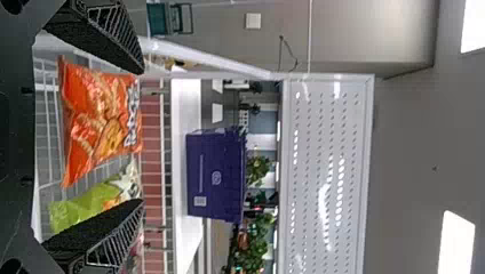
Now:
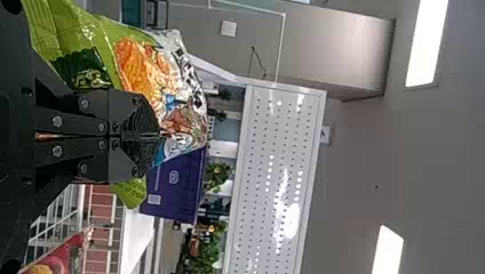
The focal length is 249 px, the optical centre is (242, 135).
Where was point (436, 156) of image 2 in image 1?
out of view
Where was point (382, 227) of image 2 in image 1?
[447, 213]
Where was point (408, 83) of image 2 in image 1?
[464, 49]
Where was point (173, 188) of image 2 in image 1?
[217, 189]
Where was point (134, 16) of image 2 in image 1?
[161, 24]
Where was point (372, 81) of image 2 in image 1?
[418, 53]
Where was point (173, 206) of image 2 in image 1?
[218, 206]
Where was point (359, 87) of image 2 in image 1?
[404, 61]
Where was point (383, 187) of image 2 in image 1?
[443, 169]
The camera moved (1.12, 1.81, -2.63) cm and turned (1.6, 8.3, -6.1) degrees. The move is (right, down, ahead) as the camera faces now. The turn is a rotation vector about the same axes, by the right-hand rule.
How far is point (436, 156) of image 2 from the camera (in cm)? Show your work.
Same point in image 1: out of view, so can't triangulate
Depth: about 170.6 cm
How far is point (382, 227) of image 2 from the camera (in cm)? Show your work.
Same point in image 1: (447, 213)
Lens distortion: small
With the camera's turn undone = (447, 213) rotated by (-1.6, -8.3, 6.1) degrees = (386, 231)
Shift in x = 386 - 382 = 4 px, too small to triangulate
Depth: about 211.7 cm
